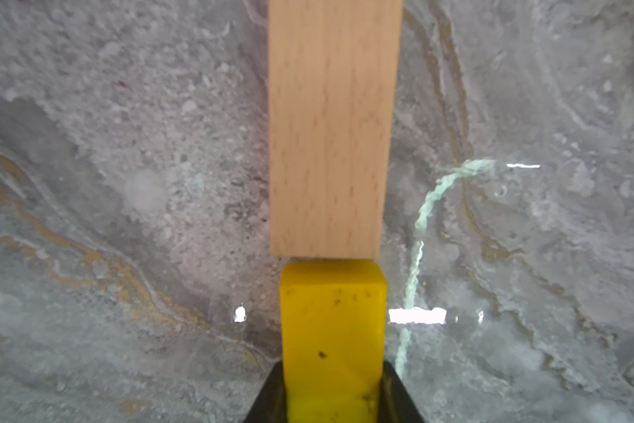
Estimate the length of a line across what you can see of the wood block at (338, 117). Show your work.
Physical size ≈ 2.9 cm
Edge pixels: (269, 116), (392, 118)
Size in the image = sqrt((392 - 269)^2 + (118 - 116)^2) = 123 px
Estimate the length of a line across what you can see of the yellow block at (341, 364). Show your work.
Physical size ≈ 2.8 cm
Edge pixels: (283, 364), (382, 364)
Size in the image = 382 - 283 = 99 px
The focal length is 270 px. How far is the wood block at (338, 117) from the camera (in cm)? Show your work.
Depth = focal length * physical size / size in the image = 270 * 2.9 / 123 = 6.4 cm
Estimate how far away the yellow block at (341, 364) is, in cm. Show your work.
Depth = focal length * physical size / size in the image = 270 * 2.8 / 99 = 7.6 cm
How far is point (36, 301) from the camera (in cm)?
8.7
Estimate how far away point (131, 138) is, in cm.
7.6
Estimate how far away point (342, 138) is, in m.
0.07
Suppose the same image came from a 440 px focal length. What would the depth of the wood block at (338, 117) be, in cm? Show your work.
Depth = focal length * physical size / size in the image = 440 * 2.9 / 123 = 10.4 cm
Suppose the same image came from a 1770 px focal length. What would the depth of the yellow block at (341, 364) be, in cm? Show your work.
Depth = focal length * physical size / size in the image = 1770 * 2.8 / 99 = 50.1 cm
